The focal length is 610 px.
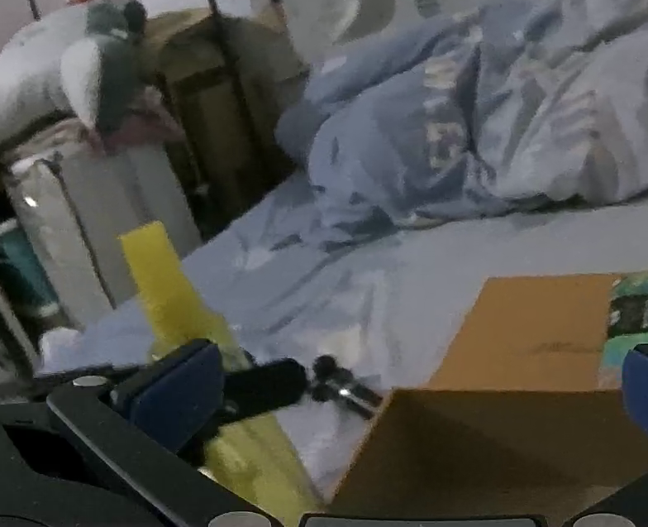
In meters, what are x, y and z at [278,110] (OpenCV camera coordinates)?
(-0.141, -0.445, 1.791)

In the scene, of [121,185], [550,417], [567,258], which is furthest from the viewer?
[121,185]

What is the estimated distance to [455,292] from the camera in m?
0.798

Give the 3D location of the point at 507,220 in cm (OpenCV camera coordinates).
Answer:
(28.0, -6.4, 92.1)

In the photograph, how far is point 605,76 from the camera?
86.3 cm

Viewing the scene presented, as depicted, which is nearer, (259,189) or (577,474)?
(577,474)

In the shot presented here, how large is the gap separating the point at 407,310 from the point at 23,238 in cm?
126.0

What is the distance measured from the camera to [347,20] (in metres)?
1.530

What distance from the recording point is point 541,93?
955 millimetres

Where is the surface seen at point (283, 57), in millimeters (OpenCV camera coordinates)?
(-126, -588, 1730)

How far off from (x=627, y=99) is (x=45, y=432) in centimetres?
92.9

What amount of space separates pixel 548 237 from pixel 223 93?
1122 millimetres

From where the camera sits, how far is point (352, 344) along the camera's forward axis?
0.773 m

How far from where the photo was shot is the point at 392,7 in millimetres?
1497

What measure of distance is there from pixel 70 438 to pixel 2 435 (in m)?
0.010

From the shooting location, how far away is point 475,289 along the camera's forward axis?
0.786m

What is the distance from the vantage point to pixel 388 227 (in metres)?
1.025

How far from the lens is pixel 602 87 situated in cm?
85.1

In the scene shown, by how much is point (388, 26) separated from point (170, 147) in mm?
659

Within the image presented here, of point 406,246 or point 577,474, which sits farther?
point 406,246

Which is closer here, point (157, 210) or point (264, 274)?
point (264, 274)

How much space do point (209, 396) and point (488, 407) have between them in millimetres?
357

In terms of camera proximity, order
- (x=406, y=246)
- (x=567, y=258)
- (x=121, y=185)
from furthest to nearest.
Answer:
(x=121, y=185) > (x=406, y=246) > (x=567, y=258)
